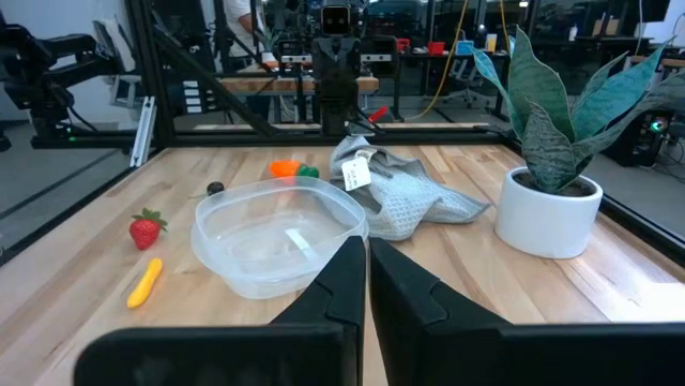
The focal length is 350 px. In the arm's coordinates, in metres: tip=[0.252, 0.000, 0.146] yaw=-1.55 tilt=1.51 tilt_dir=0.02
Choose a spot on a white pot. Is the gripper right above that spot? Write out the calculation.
White pot: pixel (546, 221)
Where the gripper would land: below the image
Error right in the image ≈ 0.209 m
Error up in the image ≈ 0.233 m
Image right, in the arm's axes = (cos(yaw), sin(yaw)) = (cos(-1.55), sin(-1.55)) = (0.021, -1.000)
Image up, in the arm's axes = (-sin(yaw), cos(yaw)) = (1.000, 0.021)
Move = error right * image right + error up * image up = 0.209 * (0.021, -1.000) + 0.233 * (1.000, 0.021) = (0.237, -0.204) m
Target = tip + move = (0.252, 0.000) + (0.237, -0.204) = (0.489, -0.204) m
Length of the move = sqrt(0.237^2 + (-0.204)^2) = 0.313 m
Lined up (within 0.02 m)? 0.313 >= 0.02, so no
